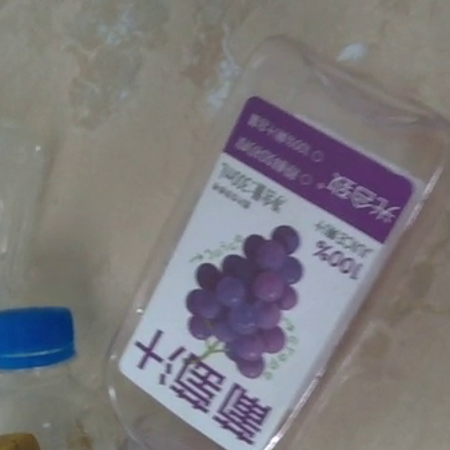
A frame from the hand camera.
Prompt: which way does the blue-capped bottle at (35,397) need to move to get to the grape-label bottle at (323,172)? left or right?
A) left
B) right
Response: B)

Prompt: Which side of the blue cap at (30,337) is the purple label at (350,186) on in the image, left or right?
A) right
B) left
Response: A)

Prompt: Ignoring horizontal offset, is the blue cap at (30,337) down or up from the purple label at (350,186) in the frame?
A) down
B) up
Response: A)

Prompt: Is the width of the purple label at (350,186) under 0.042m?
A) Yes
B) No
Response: A)

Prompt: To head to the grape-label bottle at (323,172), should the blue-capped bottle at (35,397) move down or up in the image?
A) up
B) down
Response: A)

